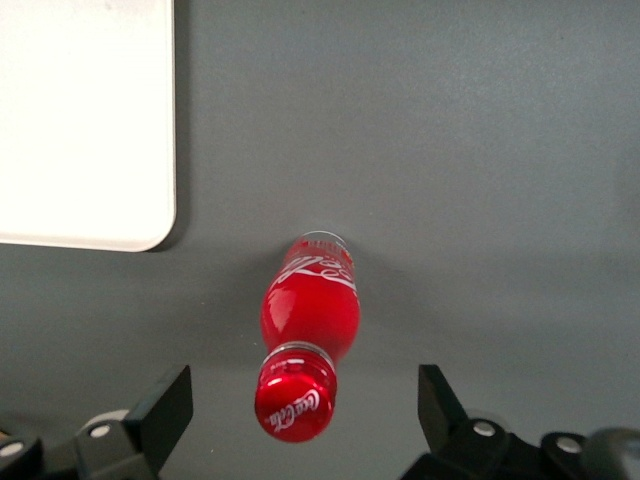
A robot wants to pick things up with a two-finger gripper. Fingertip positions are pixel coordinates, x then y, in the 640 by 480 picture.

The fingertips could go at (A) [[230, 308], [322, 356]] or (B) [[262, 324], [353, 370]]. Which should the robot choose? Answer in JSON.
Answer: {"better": "B", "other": "finger_hits_object"}

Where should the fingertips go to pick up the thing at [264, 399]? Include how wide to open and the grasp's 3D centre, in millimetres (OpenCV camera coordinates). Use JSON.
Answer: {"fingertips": [[237, 353], [360, 370]], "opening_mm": 50, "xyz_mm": [-10, 49, 154]}

